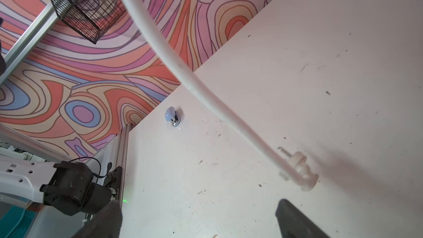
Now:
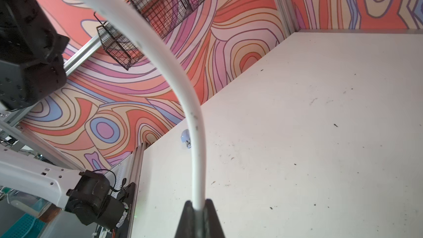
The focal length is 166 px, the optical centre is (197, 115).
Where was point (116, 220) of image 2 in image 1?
[104, 207]
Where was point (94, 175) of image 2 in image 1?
[72, 166]
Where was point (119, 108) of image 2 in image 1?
[95, 89]
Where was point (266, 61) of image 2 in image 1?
[254, 25]
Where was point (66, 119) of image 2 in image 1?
[36, 105]
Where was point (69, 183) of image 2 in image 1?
[42, 178]
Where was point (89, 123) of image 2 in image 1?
[63, 108]
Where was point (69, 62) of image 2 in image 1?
[24, 38]
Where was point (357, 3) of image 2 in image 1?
out of view
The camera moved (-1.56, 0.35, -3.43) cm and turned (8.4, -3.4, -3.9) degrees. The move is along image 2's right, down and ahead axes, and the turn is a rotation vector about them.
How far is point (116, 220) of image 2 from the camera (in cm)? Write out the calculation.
Same point in image 1: (104, 207)
Lens distortion: small, but non-square pixels can throw off triangulation
Depth: about 42.0 cm
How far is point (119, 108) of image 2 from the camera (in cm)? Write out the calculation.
Same point in image 1: (95, 89)
Lens distortion: small
Corrected for the turn = (95, 89) rotated by (-8.4, 3.4, 3.9) degrees = (111, 108)
Shift in x = 111 - 119 = -8 px, too small to triangulate
Depth: about 64.5 cm
